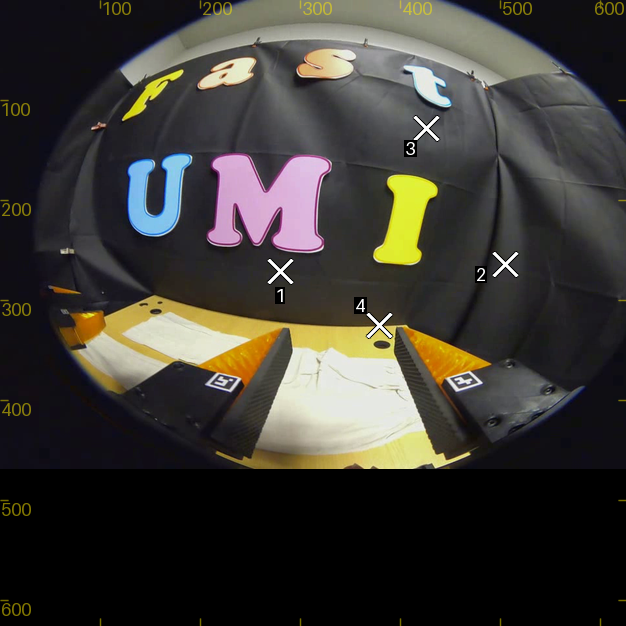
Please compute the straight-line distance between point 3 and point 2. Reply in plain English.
62.0 cm
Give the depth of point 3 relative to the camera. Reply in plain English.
Depth: 48.4 cm.
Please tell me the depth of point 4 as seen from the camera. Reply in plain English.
Somewhere near 64.1 cm.
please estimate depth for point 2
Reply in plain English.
Approximately 51.3 cm.
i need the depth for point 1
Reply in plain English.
Roughly 57.6 cm.
